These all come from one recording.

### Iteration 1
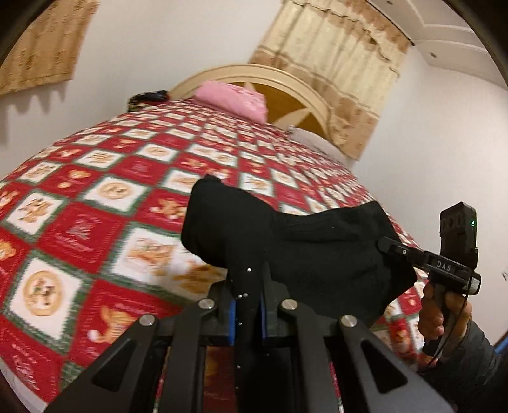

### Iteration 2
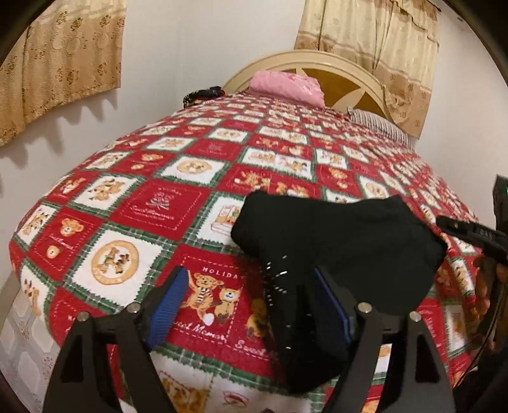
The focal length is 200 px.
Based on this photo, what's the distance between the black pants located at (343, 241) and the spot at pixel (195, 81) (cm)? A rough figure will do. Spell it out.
two hundred two centimetres
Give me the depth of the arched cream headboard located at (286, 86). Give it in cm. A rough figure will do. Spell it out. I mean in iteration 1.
one hundred forty-four centimetres
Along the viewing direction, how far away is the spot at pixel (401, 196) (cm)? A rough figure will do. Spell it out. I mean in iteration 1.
one hundred sixty-two centimetres
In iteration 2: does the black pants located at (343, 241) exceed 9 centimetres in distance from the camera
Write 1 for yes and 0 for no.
1
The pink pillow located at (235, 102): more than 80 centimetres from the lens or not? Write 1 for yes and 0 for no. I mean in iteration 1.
1
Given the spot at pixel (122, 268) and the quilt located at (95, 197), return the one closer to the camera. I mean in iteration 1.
the spot at pixel (122, 268)
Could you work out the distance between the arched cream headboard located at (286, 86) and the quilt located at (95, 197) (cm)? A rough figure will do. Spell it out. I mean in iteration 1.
one hundred seventy-eight centimetres
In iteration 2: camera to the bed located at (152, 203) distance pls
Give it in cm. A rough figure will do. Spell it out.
twenty-one centimetres
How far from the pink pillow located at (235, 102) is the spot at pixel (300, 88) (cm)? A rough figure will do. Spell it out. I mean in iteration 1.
seventy-two centimetres
